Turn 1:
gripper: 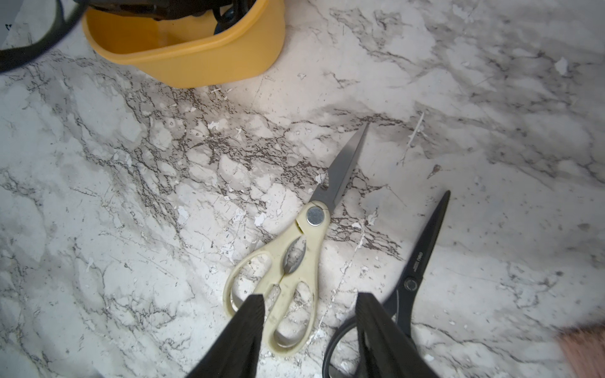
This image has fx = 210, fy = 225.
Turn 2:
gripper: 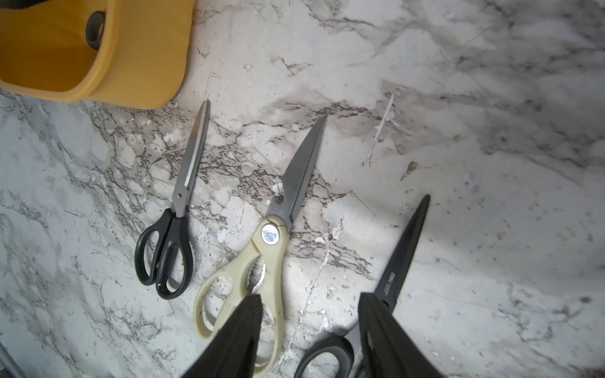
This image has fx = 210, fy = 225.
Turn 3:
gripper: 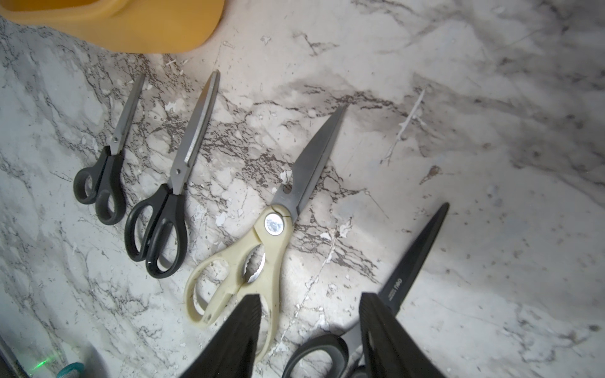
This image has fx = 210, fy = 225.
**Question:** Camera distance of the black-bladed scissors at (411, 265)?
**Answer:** 0.126 m

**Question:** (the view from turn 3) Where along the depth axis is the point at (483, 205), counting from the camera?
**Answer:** 0.117 m

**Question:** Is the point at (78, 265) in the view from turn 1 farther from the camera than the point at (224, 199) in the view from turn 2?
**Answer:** yes

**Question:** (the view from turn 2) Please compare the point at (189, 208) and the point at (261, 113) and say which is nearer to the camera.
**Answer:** the point at (261, 113)

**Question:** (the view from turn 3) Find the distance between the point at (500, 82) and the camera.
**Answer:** 0.112 m

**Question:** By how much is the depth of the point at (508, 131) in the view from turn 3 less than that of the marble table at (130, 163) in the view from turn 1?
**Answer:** 0.109 m

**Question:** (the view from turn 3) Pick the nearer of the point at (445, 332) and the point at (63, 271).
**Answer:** the point at (445, 332)

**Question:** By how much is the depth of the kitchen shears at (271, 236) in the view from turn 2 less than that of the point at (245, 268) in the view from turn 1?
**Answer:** 0.039 m

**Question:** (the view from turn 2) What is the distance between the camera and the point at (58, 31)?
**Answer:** 0.178 m

